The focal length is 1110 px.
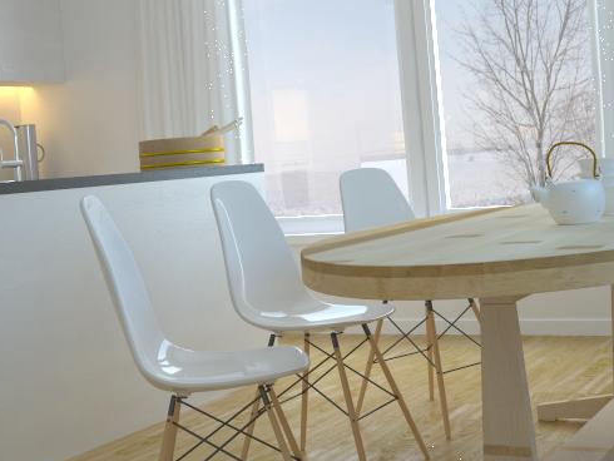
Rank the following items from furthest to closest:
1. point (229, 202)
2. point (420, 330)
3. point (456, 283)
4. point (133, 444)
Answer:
point (420, 330)
point (133, 444)
point (229, 202)
point (456, 283)

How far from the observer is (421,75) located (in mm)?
5767

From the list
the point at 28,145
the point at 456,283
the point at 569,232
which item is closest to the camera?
the point at 456,283

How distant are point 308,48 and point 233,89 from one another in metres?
0.48

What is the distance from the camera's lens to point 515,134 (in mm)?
5596

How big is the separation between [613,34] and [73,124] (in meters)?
3.34

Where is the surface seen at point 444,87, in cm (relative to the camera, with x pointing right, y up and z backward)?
(72, 75, -575)

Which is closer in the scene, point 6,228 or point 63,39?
point 6,228

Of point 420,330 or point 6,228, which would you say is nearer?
point 6,228

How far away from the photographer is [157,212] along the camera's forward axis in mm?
4296

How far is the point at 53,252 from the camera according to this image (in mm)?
3775

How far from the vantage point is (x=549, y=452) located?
11.3ft

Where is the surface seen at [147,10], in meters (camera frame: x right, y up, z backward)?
(-0.94, 1.29, -6.43)

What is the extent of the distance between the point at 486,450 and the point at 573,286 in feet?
2.02

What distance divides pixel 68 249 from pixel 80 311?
222mm

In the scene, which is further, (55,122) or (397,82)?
(55,122)

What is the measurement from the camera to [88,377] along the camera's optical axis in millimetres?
3917

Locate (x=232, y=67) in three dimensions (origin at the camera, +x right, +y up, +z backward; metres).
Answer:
(-0.42, 0.92, -6.15)

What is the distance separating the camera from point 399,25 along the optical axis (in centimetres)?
580

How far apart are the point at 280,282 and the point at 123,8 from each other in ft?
11.5

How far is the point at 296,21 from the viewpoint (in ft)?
20.1

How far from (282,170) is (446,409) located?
2.76m

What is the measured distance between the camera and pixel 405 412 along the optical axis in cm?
346
